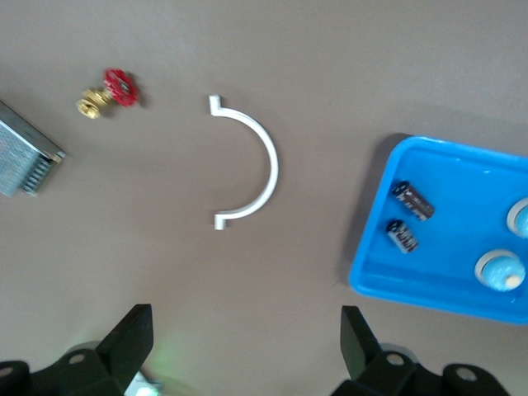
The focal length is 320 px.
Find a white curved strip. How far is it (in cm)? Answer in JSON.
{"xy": [217, 110], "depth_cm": 43.4}
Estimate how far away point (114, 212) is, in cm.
51.9
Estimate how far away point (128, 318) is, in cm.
13.3
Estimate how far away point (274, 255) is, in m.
0.537
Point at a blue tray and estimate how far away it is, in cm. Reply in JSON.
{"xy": [472, 185], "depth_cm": 47.9}
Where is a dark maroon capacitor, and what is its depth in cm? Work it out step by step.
Pixel: (404, 191)
Opposite edges: (397, 185), (429, 217)
Apparent size = sqrt((429 - 397)^2 + (217 - 185)^2) = 45 px
True size ≈ 6.7 cm
Depth = focal length * true size / apparent size = 320 * 6.7 / 45 = 47.6 cm
